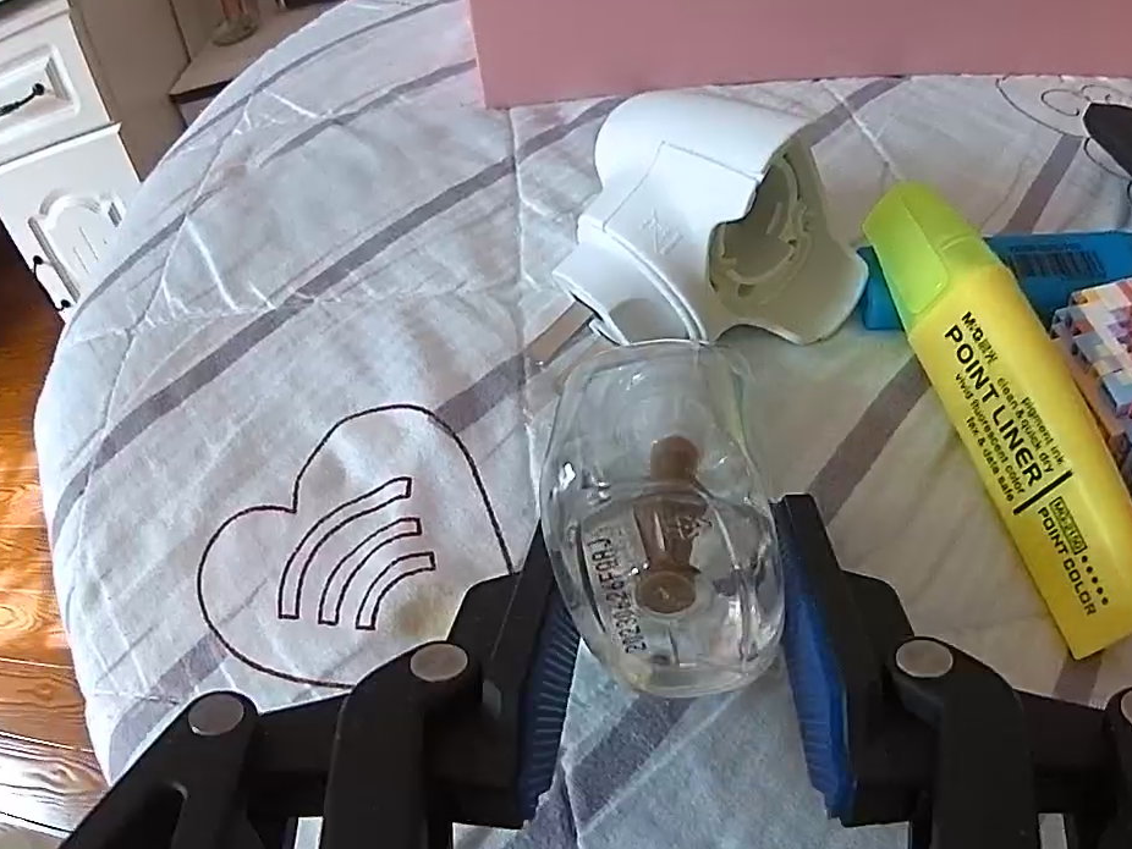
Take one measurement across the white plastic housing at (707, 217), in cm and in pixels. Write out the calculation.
Actual span ~ 5.3 cm
Edge pixels: (581, 215), (827, 220)
Span in pixels = sqrt((827 - 581)**2 + (220 - 215)**2) = 246 px
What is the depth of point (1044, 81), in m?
0.261
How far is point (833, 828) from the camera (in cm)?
9.3
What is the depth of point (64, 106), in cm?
70.6
